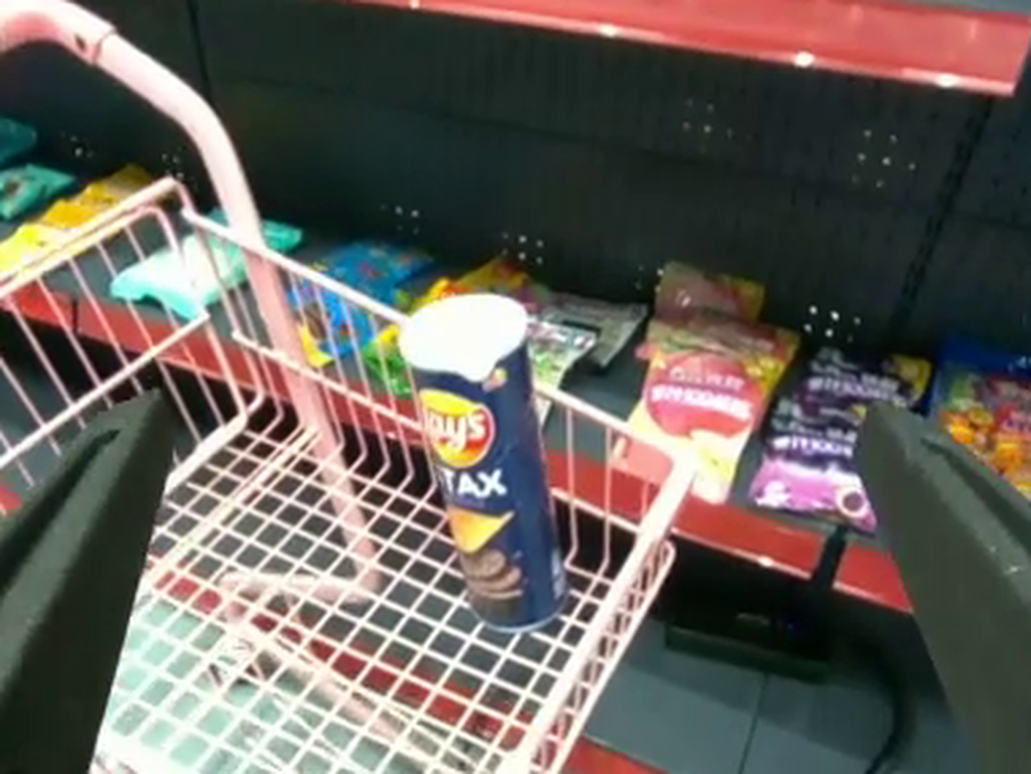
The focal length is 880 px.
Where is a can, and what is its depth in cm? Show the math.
Pixel: (488, 496)
Endpoints: (435, 470), (542, 455)
Apparent span = √((542 − 435)² + (470 − 455)²) = 108 px
Actual span ≈ 5.8 cm
Distance = focal length × actual span ÷ apparent span = 880 × 5.8 ÷ 108 = 47.3 cm
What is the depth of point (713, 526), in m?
0.765
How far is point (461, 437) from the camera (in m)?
0.454
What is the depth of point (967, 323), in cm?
86.7
